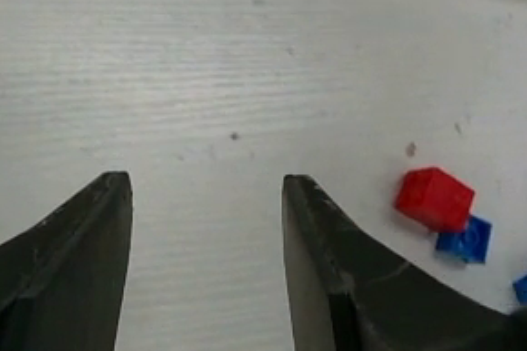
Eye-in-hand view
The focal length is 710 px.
If the camera were level and pointing due south, would the tiny red lego at (435, 200) be toward the west or east?
Answer:
west
If arms enter from the left and right edges of the photo and the nearer arm always does the grasp, should the right arm take the tiny red lego at (435, 200)?
Answer:
yes
